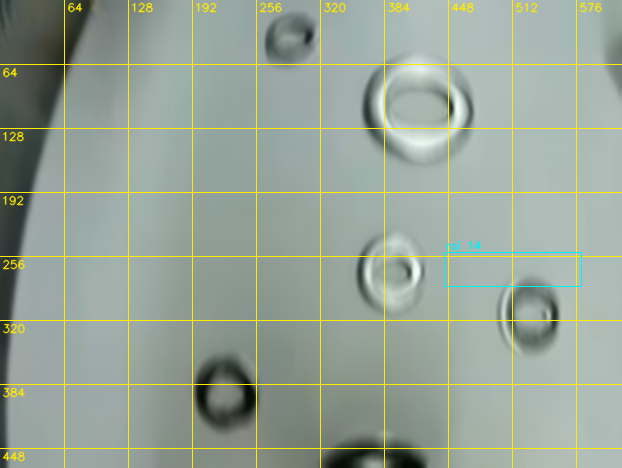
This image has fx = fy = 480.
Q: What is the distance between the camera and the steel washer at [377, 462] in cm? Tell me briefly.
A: Maybe 11.7 cm.
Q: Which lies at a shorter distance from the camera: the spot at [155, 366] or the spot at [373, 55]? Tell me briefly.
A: The spot at [155, 366], by the look of it.
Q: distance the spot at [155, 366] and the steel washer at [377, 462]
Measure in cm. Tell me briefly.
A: Close to 7.1 cm.
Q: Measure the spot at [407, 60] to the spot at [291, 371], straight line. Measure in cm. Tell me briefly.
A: Straight line: 11.0 cm.
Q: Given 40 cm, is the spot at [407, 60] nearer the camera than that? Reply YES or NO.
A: YES
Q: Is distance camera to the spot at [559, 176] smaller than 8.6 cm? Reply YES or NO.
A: NO
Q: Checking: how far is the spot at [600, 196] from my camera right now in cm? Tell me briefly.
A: Close to 13.8 cm.
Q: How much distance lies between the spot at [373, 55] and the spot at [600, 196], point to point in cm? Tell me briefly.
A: About 9.1 cm.
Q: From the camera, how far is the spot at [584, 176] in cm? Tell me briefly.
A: Maybe 14.0 cm.
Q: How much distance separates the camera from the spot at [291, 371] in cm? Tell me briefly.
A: Roughly 13.2 cm from the viewpoint.
